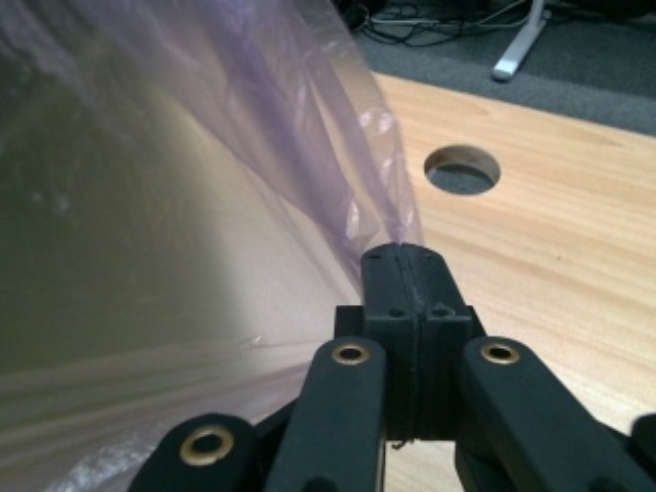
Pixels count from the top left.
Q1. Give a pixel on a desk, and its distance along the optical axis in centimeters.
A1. (622, 267), 23.0 cm

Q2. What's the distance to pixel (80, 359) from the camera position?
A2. 20.2 cm

